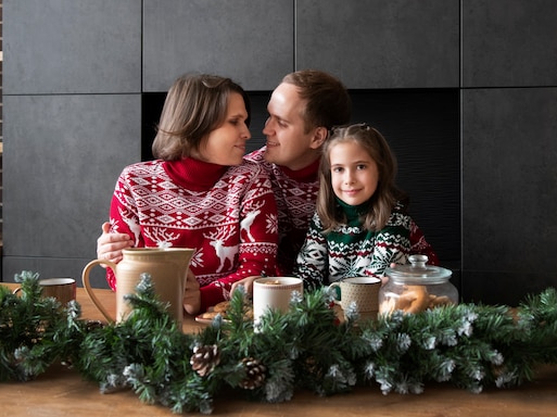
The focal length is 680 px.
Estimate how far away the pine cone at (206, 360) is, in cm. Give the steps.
Endpoints: (203, 345), (203, 377)
True size: about 4.2 cm
Size in pixels = 377 - 345 = 32 px
Distance from the camera = focal length * true size / size in pixels = 680 * 4.2 / 32 = 89.2 cm
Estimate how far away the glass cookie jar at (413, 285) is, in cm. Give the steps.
Endpoints: (379, 294), (458, 294)
True size: about 12.9 cm
Size in pixels = 458 - 379 = 79 px
Distance from the camera = focal length * true size / size in pixels = 680 * 12.9 / 79 = 111.0 cm
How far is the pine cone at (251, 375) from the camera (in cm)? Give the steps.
Endpoints: (251, 357), (251, 390)
True size: about 4.4 cm
Size in pixels = 390 - 357 = 33 px
Distance from the camera = focal length * true size / size in pixels = 680 * 4.4 / 33 = 90.7 cm
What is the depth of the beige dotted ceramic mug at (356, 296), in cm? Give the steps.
Endpoints: (331, 285), (381, 285)
True size: about 9.1 cm
Size in pixels = 381 - 331 = 50 px
Distance from the camera = focal length * true size / size in pixels = 680 * 9.1 / 50 = 123.8 cm
